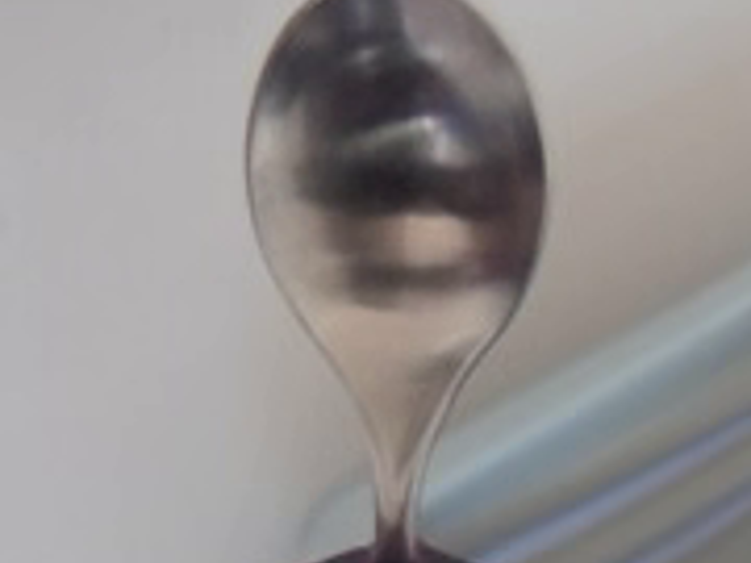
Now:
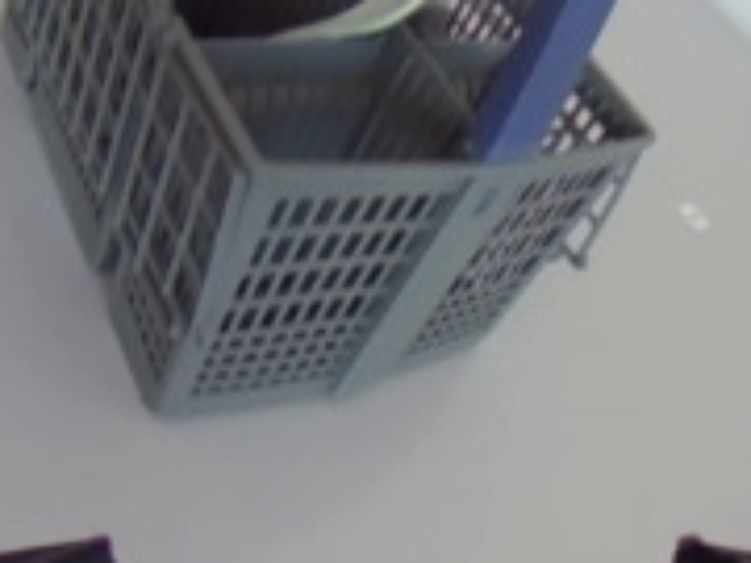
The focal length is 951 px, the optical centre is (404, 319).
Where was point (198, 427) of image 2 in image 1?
out of view
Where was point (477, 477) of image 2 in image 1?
out of view
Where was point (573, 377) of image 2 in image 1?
out of view
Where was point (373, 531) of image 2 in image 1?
out of view
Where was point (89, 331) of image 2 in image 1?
out of view
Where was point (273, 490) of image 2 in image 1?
out of view
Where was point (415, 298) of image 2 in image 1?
out of view
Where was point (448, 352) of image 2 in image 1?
out of view
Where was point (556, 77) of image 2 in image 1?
out of view
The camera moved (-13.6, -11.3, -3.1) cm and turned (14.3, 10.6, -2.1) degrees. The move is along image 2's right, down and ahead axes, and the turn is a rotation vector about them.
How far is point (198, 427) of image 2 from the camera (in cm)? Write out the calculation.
Same point in image 1: out of view, so can't triangulate
Depth: about 30.1 cm
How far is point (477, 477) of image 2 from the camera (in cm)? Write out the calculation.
Same point in image 1: out of view, so can't triangulate
Depth: about 33.7 cm
